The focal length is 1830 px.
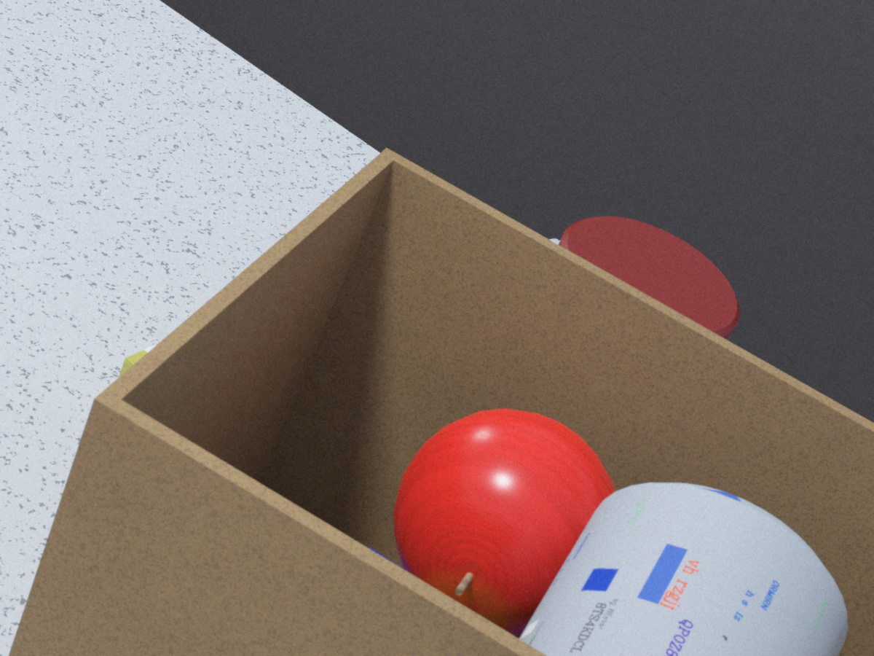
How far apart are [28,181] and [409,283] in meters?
0.268

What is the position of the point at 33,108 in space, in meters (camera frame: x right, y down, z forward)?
(-0.203, -0.110, 0.918)

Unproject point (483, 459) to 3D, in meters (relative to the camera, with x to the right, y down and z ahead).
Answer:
(0.015, 0.043, 0.601)

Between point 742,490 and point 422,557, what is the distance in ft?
0.425

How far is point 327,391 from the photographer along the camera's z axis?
717 millimetres

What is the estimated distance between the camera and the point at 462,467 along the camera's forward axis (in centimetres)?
60.2

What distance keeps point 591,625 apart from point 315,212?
0.176 metres

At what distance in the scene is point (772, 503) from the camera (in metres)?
0.661

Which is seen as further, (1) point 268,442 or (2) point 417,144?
(2) point 417,144

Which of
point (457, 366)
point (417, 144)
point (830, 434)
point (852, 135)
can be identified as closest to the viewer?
point (830, 434)

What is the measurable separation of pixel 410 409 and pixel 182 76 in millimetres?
359

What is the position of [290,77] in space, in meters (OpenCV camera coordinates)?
(-0.110, -0.188, 1.371)

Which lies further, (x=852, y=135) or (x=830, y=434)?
(x=852, y=135)

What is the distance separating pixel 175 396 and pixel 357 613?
10.0 centimetres

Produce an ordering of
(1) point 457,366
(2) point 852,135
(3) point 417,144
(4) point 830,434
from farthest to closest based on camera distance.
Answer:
(3) point 417,144 → (2) point 852,135 → (1) point 457,366 → (4) point 830,434

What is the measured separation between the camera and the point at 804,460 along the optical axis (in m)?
0.649

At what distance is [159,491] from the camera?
0.507 metres

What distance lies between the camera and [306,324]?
0.674 meters

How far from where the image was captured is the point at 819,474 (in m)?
0.649

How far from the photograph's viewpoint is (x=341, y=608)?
500mm

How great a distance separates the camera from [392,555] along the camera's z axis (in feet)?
2.428

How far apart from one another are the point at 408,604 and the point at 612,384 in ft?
0.648
